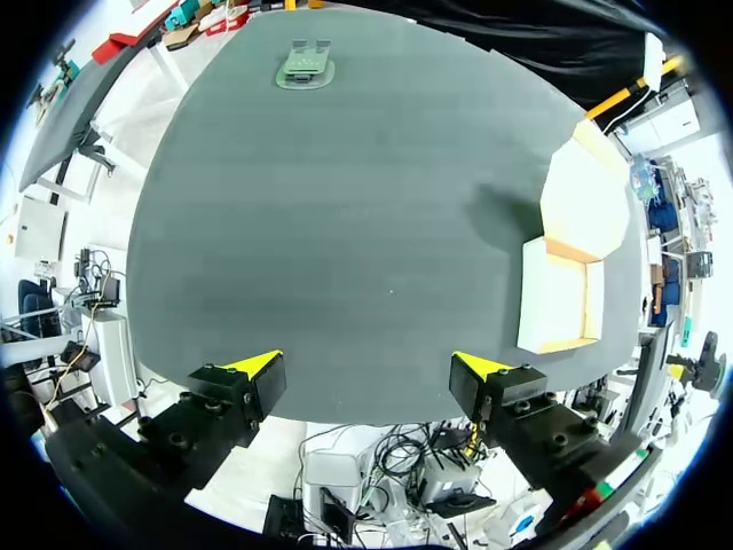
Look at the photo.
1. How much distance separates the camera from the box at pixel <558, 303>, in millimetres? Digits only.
288
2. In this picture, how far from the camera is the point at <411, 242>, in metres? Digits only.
0.260
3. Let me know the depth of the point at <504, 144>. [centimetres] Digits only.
29.4
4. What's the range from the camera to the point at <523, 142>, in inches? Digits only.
11.9
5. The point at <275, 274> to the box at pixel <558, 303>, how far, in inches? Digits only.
15.6
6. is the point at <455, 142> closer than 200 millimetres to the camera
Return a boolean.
false
